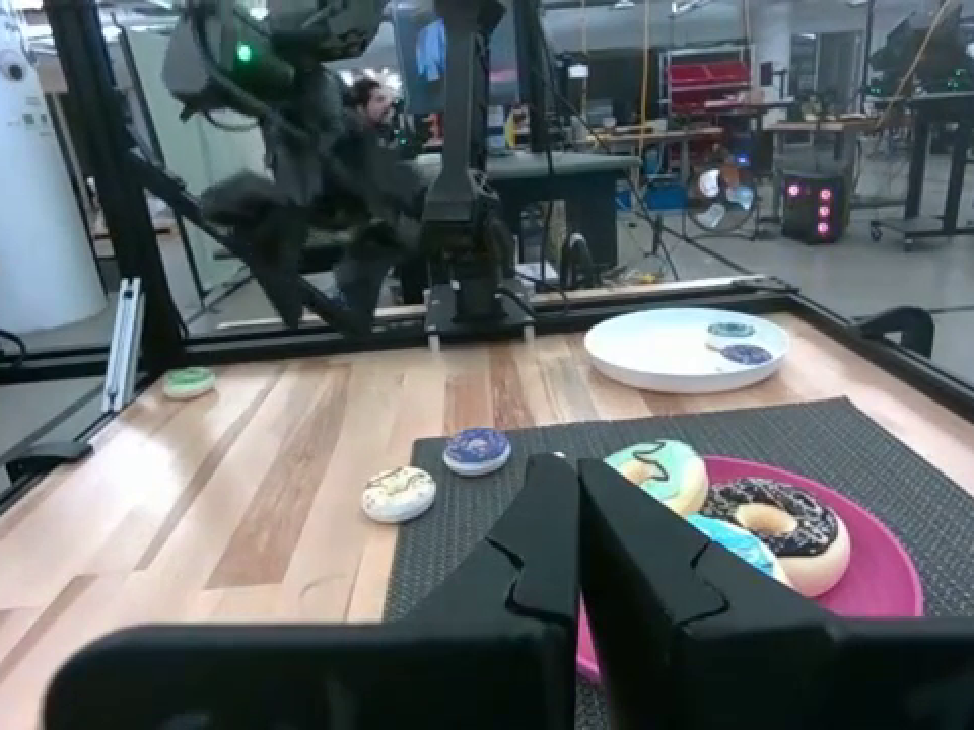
The physical width of the tiny cream donut @ (398,495) comes out to five centimetres.
